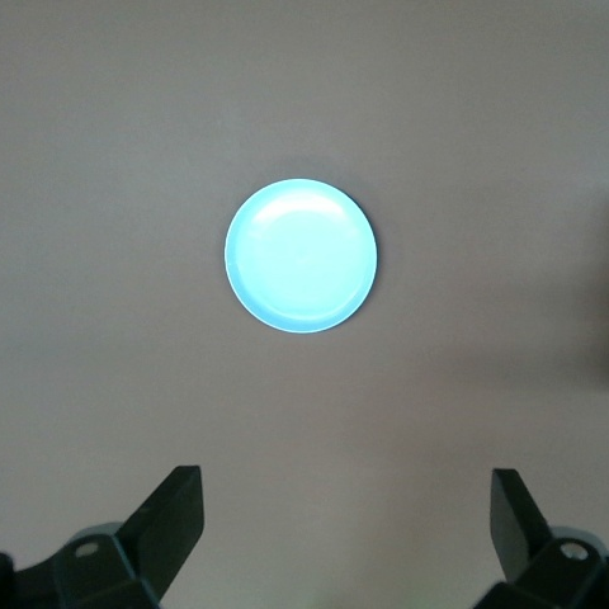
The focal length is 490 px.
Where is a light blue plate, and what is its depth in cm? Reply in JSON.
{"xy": [301, 241], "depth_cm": 60.0}
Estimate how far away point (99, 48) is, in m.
0.581
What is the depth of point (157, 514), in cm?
12.2
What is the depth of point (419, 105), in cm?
57.5
